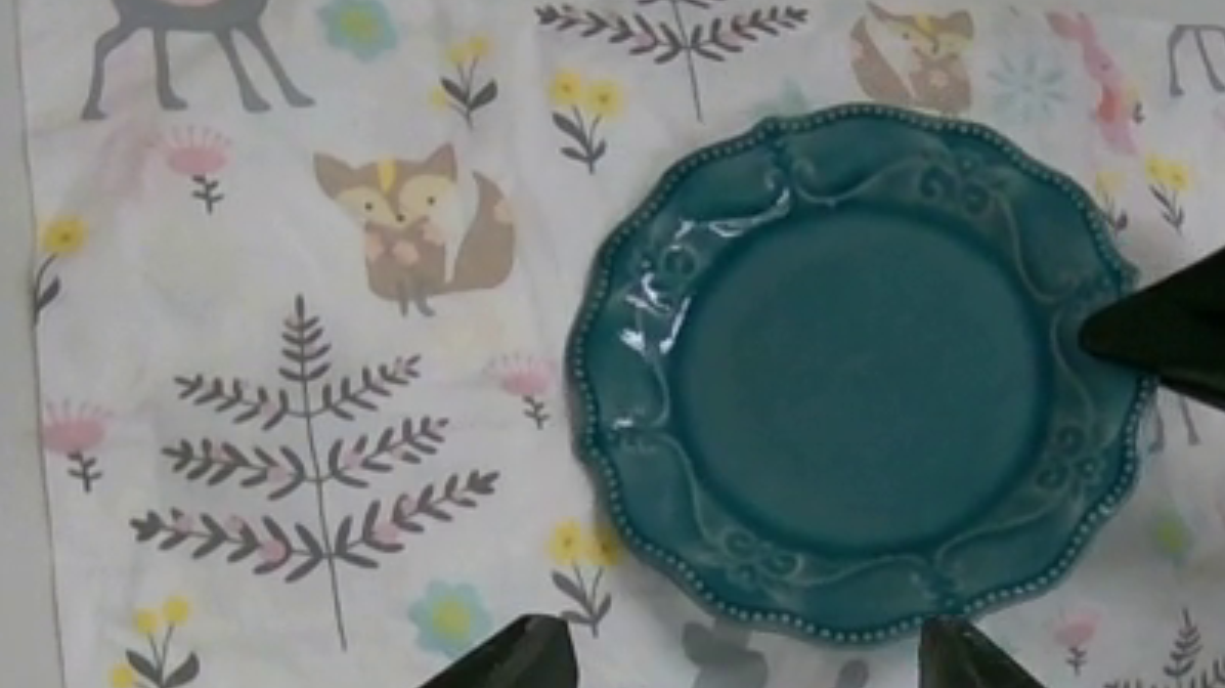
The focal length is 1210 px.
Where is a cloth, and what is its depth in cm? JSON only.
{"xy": [336, 176], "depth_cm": 41.4}
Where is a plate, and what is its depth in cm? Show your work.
Pixel: (848, 422)
Edge pixels: (821, 113), (895, 636)
Apparent size = sqrt((895 - 821)**2 + (636 - 113)**2) = 528 px
Real size ~ 20.1 cm
Distance = focal length * real size / apparent size = 1210 * 20.1 / 528 = 46.1 cm
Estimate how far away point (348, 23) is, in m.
0.43
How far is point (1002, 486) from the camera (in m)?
0.46
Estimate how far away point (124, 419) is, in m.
0.38
